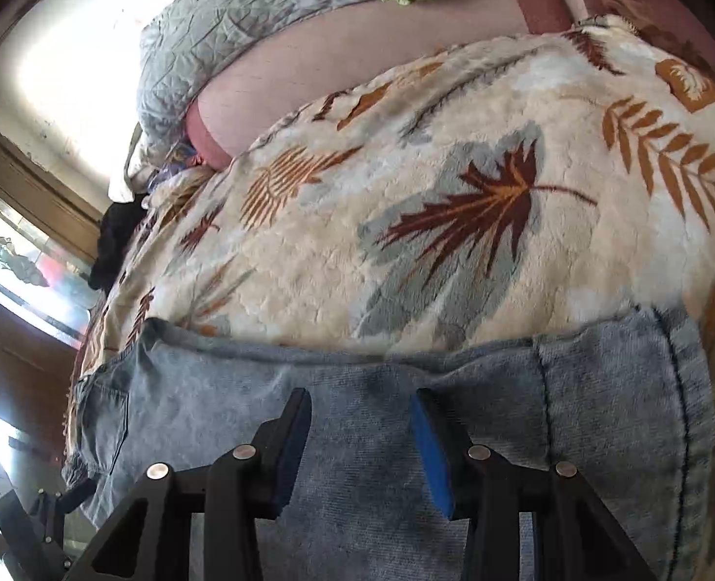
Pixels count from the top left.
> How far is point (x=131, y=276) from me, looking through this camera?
Around 43.7 centimeters.
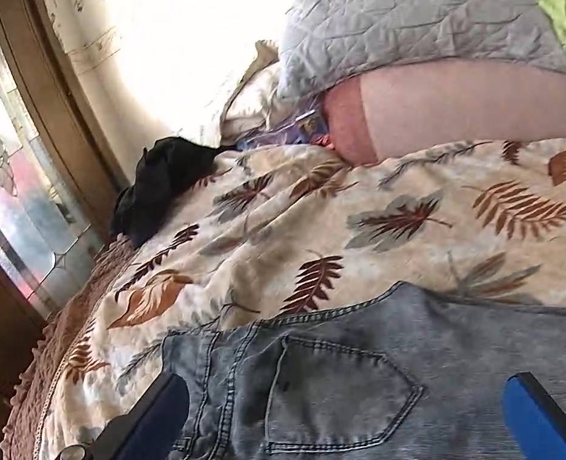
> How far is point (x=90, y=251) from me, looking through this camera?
Around 116.1 centimeters.
